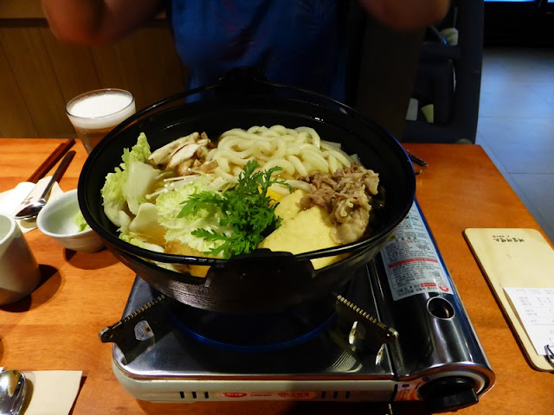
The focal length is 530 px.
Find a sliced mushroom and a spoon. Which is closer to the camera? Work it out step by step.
Sliced mushroom: pixel (171, 149), depth ≈ 49.6 cm
Spoon: pixel (41, 200), depth ≈ 57.0 cm
Depths: 49.6 < 57.0
Answer: sliced mushroom
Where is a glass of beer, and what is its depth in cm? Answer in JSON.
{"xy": [99, 113], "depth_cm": 62.3}
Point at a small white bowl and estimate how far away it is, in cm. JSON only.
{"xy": [67, 224], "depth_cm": 53.6}
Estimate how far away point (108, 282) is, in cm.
49.1
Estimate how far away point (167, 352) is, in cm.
40.5
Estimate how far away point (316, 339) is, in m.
0.414
